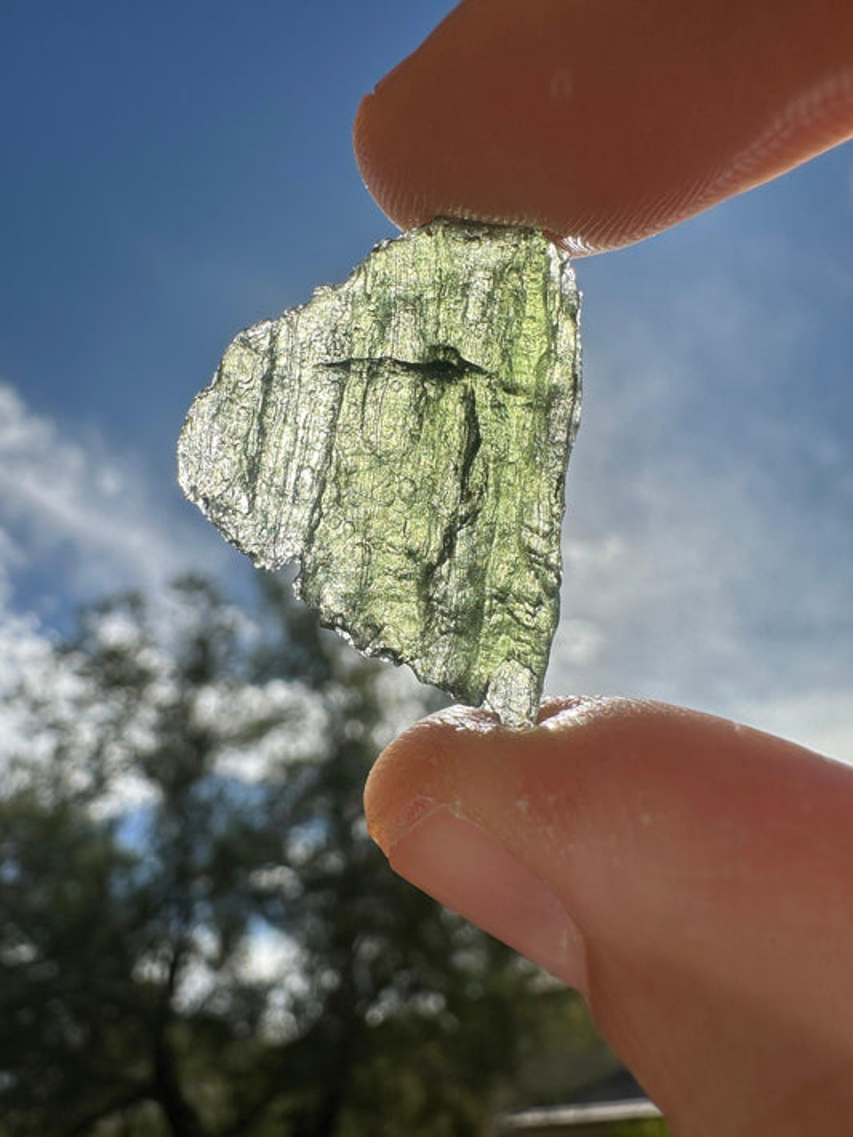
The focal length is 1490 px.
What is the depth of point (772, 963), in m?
0.070
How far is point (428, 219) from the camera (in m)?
0.091
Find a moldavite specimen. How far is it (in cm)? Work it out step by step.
Pixel: (408, 451)
Endpoints: (399, 240), (428, 682)
Size in pixels = √((428 - 399)² + (682 - 240)²) = 443 px
Physical size ≈ 2.7 cm
Depth = focal length · physical size / size in pixels = 1490 · 2.7 / 443 = 9.1 cm
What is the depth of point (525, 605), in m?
0.089
